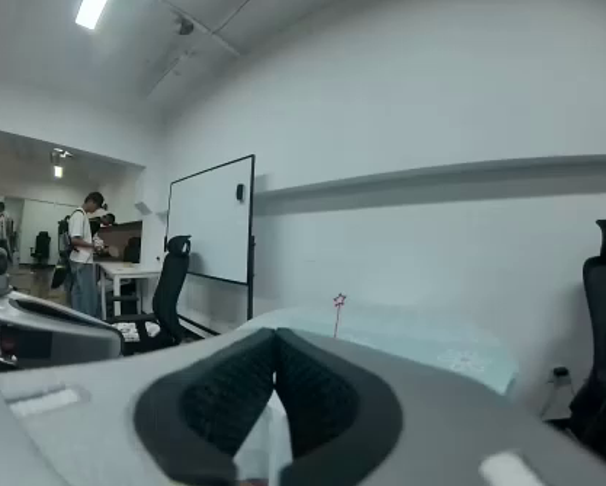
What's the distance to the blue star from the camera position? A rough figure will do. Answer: no blue star visible
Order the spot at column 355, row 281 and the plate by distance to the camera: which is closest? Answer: no plate in this image
